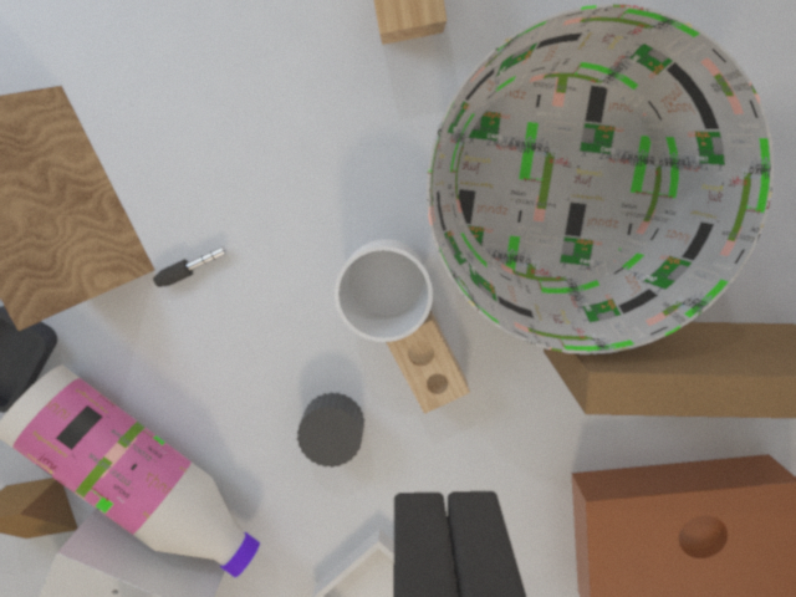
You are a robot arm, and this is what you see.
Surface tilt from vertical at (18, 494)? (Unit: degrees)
0

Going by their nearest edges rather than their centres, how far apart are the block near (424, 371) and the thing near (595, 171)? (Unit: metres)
0.047

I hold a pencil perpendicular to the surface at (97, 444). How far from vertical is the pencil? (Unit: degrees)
41

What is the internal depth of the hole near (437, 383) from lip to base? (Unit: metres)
0.011

